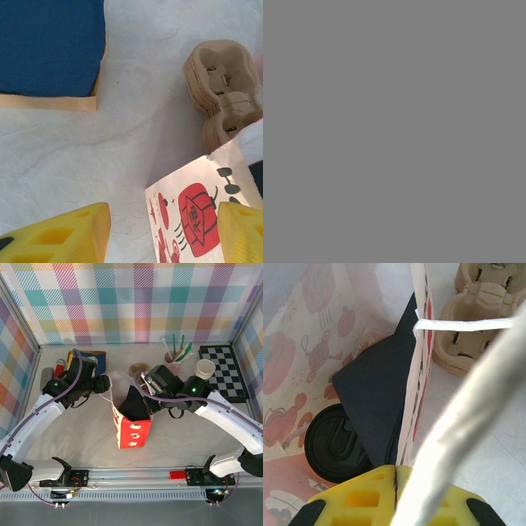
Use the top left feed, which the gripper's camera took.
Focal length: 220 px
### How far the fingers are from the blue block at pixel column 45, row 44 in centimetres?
around 32.6 cm

